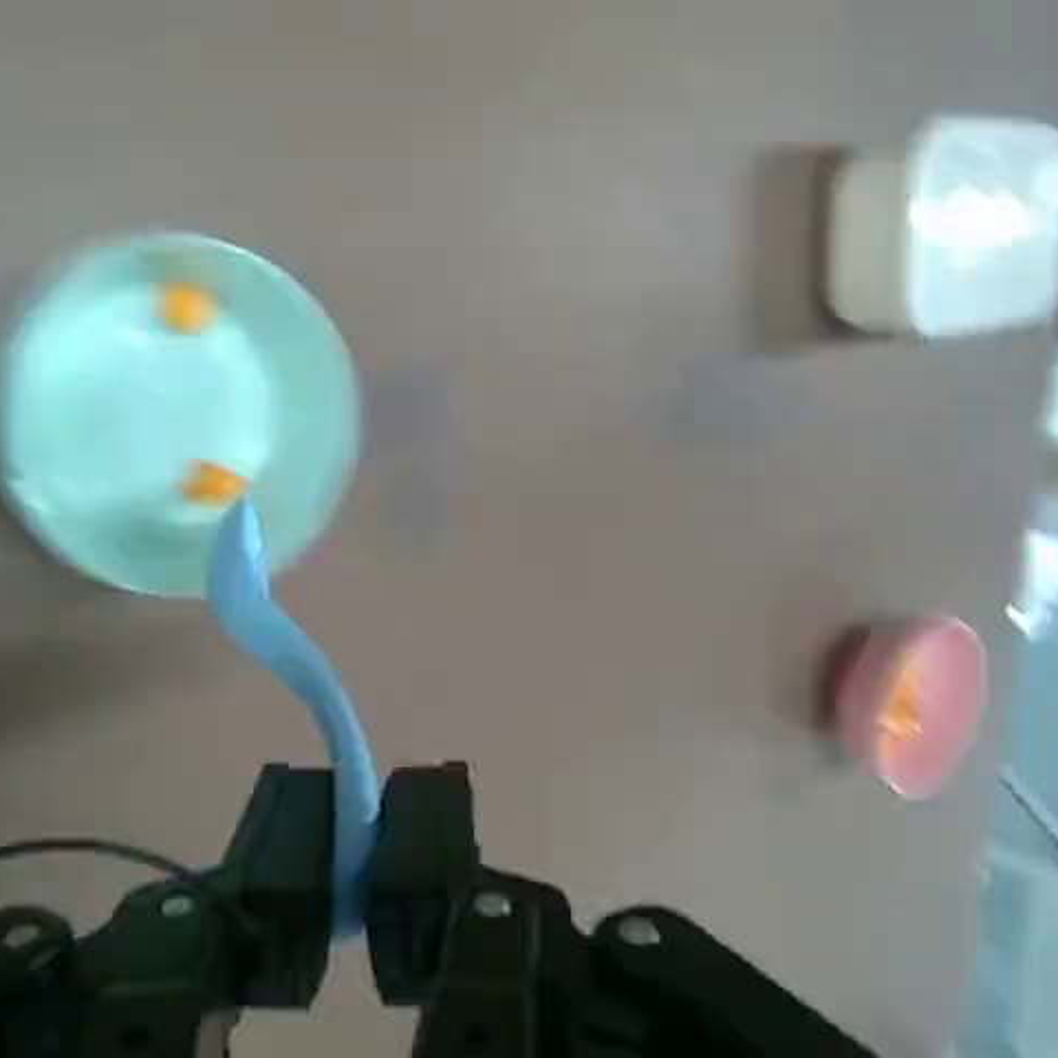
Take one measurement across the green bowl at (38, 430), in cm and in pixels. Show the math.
True size ~ 12.0 cm
Edge pixels: (170, 234), (170, 596)
Size in the image = 596 - 234 = 362 px
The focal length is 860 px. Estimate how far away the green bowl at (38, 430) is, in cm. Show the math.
Depth = focal length * true size / size in the image = 860 * 12.0 / 362 = 28.5 cm
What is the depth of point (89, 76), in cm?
28.4
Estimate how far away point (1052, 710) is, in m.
3.133
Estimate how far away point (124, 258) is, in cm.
27.4
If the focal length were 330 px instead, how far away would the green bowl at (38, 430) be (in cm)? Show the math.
Depth = focal length * true size / size in the image = 330 * 12.0 / 362 = 10.9 cm
